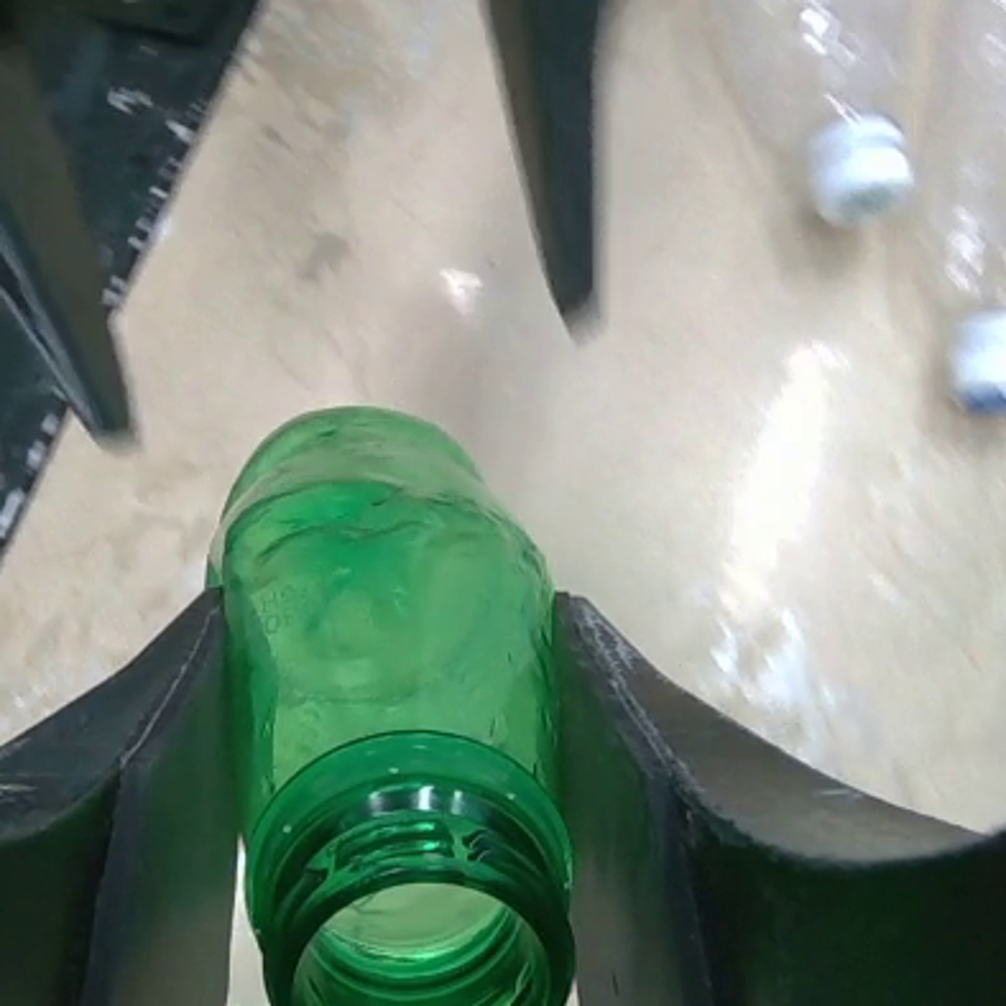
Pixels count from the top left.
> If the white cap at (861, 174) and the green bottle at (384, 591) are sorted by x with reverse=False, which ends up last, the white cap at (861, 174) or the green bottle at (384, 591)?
the white cap
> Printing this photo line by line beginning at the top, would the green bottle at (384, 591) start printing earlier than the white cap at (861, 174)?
no
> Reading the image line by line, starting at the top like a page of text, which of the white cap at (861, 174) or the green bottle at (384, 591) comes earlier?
the white cap
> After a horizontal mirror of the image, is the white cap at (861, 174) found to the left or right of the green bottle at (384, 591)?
left
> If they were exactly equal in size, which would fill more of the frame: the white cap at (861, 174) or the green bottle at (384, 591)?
the green bottle
